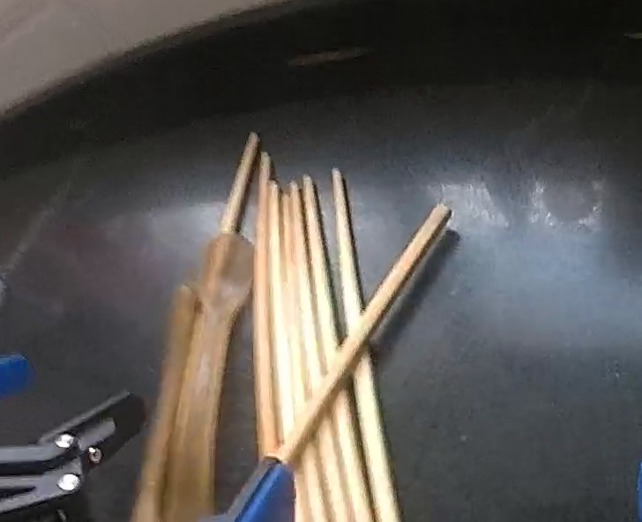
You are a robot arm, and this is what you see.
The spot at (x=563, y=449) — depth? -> 17.2 cm
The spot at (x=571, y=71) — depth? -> 25.3 cm
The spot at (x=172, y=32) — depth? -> 36.0 cm
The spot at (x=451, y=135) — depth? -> 26.1 cm
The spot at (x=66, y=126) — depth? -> 45.2 cm
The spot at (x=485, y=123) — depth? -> 25.7 cm
